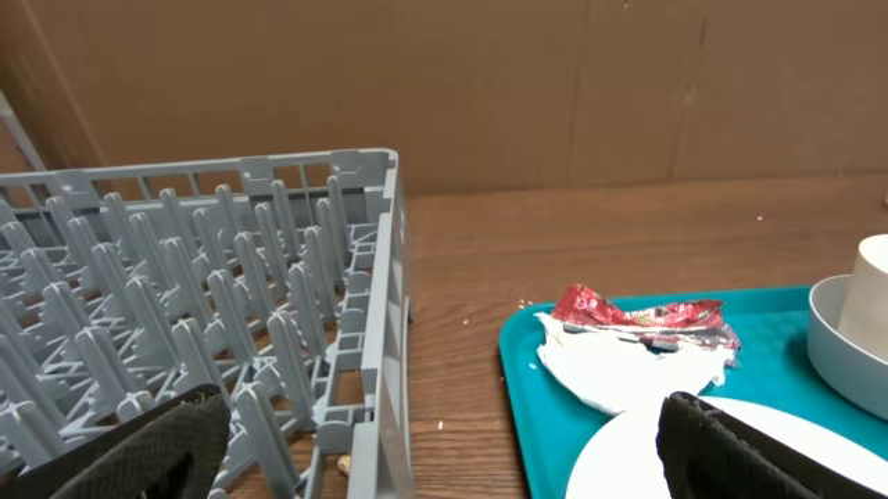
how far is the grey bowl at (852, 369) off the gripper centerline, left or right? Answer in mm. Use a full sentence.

The lateral offset of the grey bowl at (852, 369) from the gripper fingertips is 249 mm to the right.

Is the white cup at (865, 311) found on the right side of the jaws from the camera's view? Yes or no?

yes

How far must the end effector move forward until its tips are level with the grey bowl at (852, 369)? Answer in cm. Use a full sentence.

Looking down the gripper's axis, the fingertips are behind the grey bowl at (852, 369) by 14.3 cm.

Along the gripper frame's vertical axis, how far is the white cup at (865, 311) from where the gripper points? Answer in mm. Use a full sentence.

The up/down move of the end effector in its own frame that lines it up with the white cup at (865, 311) is 81 mm down.

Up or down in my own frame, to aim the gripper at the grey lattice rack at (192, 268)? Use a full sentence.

In the gripper's own frame, pointing straight at the grey lattice rack at (192, 268) requires the gripper to move down.

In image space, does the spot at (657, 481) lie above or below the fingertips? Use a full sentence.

The spot at (657, 481) appears below the fingertips in the frame.

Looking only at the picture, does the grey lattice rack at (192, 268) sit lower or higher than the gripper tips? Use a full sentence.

In the picture, the grey lattice rack at (192, 268) appears higher than the gripper tips.

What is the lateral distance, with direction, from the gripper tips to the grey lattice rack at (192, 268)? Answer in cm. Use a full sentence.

In the left-right direction, the grey lattice rack at (192, 268) is displaced from the claw by 19.2 cm to the left.

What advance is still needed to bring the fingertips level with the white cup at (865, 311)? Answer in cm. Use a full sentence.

Along the gripper's pointing direction, the white cup at (865, 311) lies ahead of the fingertips by 15.9 cm.

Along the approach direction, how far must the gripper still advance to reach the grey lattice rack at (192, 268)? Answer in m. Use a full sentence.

The approach depth from the fingertips to the grey lattice rack at (192, 268) is about 0.228 m.

